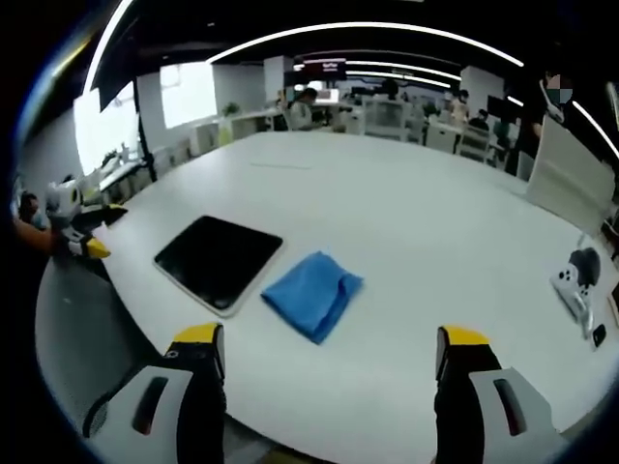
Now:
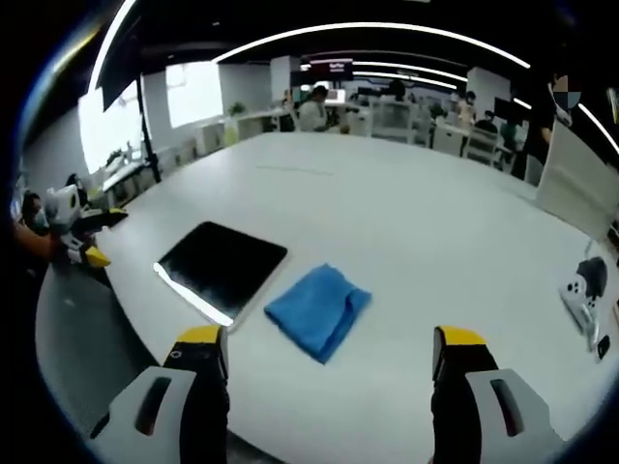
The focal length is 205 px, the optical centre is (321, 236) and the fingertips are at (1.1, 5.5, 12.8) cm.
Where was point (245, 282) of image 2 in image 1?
[242, 271]
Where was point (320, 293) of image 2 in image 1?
[314, 277]
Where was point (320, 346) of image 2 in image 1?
[314, 327]
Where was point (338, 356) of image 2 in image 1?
[333, 337]
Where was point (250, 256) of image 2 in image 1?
[247, 247]
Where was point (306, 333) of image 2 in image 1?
[300, 315]
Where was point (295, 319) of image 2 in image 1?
[290, 302]
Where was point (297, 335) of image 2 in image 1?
[292, 317]
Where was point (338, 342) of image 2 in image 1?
[332, 324]
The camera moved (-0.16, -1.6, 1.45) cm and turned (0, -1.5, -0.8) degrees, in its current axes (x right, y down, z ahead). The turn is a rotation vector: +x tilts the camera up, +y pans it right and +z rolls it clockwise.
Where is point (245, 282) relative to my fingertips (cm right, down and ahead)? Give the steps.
Match in image 1: (242, 271)
Lens distortion: too large to triangulate
Depth by eye ~ 26.9 cm
Right of the camera ~ -10.7 cm
Down from the camera ~ 6.5 cm
Offset = (right, down, depth) - fingertips = (-10.7, 6.5, 26.9) - (1.1, 5.5, 12.8) = (-11.8, 1.0, 14.1) cm
If I closed now, would that point be between the fingertips? no
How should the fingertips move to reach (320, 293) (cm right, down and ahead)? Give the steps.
Match in image 1: (314, 277)
Lens distortion: small
Without the rotation = (314, 277) rotated by (0, 1.5, 0.8) degrees = (319, 277)
Disparity in y = 277 - 293 = -16 px
Pixels from centre = 277 - 236 = 41 px
Depth = (focal length * move down - pixels from centre * move ahead) / disparity = (205 * (-1.6) - 41 * 1.45) / (-16) = (-328 - 59.45) / (-16) = -387.45 / (-16) = 24.2 cm
Right of the camera ~ -0.1 cm
Down from the camera ~ 6.9 cm
Offset = (right, down, depth) - fingertips = (-0.1, 6.9, 24.2) - (1.1, 5.5, 12.8) = (-1.2, 1.4, 11.4) cm
If I closed now, would that point be between the fingertips? no
